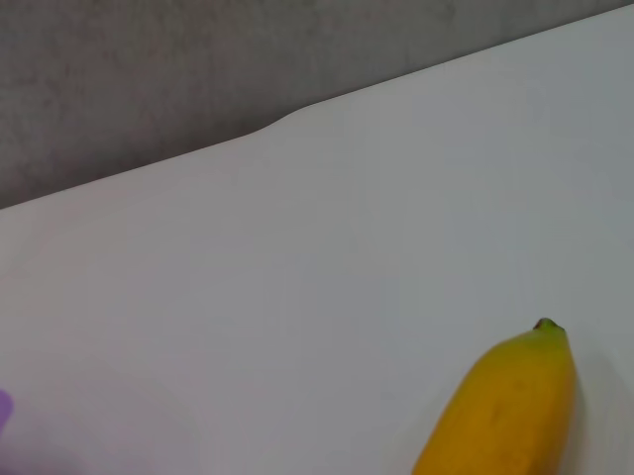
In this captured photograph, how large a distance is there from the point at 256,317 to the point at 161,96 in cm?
30.5

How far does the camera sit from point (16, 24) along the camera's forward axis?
52.6 cm

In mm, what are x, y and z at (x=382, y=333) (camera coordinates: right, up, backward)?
(29, -47, -294)

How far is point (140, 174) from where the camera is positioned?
0.55m

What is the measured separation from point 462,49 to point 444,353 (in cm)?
34.5

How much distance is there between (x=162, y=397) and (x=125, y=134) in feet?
1.14

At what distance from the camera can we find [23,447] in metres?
0.31

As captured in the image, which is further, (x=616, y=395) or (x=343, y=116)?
(x=343, y=116)

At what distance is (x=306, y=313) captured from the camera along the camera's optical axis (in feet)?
1.07

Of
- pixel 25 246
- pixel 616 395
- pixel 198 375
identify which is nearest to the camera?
pixel 616 395

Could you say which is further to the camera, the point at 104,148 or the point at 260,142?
the point at 104,148

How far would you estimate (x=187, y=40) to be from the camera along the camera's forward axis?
0.53 metres

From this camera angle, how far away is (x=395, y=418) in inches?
9.89

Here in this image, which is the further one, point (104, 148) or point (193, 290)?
point (104, 148)

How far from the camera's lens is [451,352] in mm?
271

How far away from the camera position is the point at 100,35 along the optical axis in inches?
20.86

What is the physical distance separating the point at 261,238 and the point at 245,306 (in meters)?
0.07

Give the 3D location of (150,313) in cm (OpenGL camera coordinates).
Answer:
(-10.7, -4.6, -37.2)

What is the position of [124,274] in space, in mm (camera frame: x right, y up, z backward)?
(-138, -25, -418)

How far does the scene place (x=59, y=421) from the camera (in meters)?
0.32

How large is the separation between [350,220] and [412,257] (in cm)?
6.5

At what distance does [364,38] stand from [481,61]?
0.337ft

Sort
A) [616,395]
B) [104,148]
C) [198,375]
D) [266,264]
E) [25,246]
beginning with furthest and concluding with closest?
[104,148]
[25,246]
[266,264]
[198,375]
[616,395]
